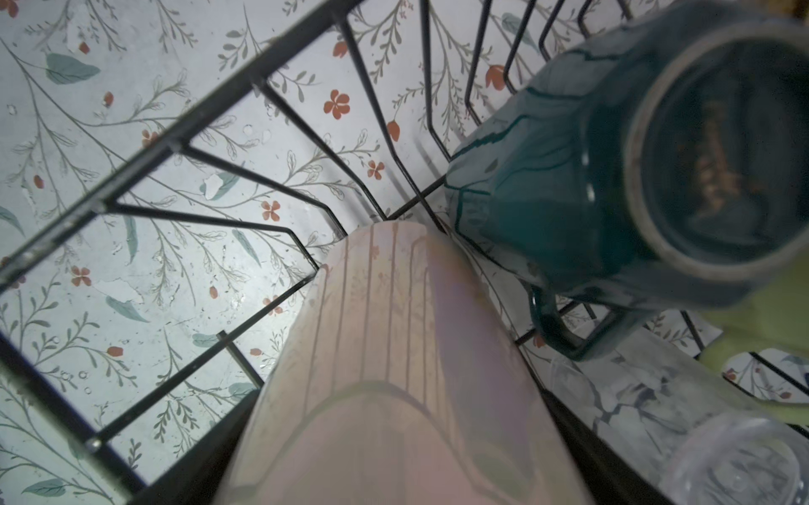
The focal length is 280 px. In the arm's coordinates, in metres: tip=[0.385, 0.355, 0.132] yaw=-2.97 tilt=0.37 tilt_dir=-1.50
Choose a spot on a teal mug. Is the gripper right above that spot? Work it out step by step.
Teal mug: at (569, 187)
Where the gripper would land: (397, 307)
Offset right in the picture ≈ 0.038 m
Offset up in the picture ≈ 0.067 m
Picture right, in the arm's axes = (cos(yaw), sin(yaw)) = (cos(-2.97), sin(-2.97)) = (-0.985, -0.171)
Picture up, in the arm's axes = (-sin(yaw), cos(yaw)) = (0.171, -0.985)
Move = offset right × picture right + offset up × picture up = 0.038 × (-0.985, -0.171) + 0.067 × (0.171, -0.985) = (-0.026, -0.072) m
Target = tip + move = (0.385, 0.355) + (-0.026, -0.072) = (0.359, 0.283) m
Length of the move = √((-0.026)² + (-0.072)²) = 0.077 m
Lined up (within 0.02 m)? 0.077 ≥ 0.02, so no
